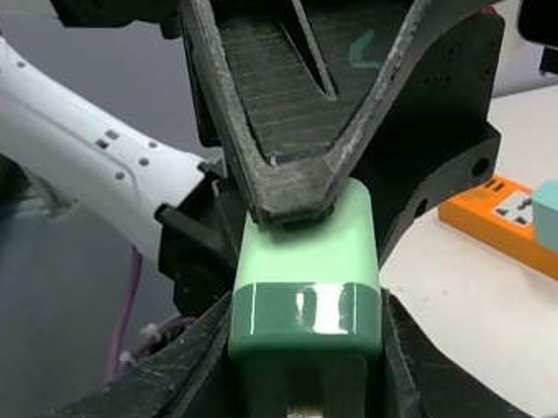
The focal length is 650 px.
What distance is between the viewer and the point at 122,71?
69.8cm

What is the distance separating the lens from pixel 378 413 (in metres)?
0.115

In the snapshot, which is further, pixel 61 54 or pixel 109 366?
pixel 61 54

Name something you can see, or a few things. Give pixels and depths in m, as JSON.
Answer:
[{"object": "orange power strip", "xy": [527, 222], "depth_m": 0.488}]

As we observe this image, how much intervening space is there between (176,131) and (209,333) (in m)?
0.647

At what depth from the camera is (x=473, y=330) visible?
18.15 inches

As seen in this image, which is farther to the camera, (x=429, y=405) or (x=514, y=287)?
(x=514, y=287)

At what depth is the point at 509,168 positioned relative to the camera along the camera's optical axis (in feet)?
1.949

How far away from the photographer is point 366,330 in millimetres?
107

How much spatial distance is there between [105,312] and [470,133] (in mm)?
454

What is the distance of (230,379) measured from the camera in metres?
0.110

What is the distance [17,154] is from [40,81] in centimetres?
5.2

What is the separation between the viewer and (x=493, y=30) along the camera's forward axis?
0.203 metres

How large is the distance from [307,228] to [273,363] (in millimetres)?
28

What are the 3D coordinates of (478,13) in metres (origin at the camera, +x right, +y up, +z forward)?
(0.062, 0.061, 0.198)

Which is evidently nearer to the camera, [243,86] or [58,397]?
[243,86]

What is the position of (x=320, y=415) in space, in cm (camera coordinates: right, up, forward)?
(0.7, -3.6, 11.2)

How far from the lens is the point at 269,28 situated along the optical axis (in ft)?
0.522
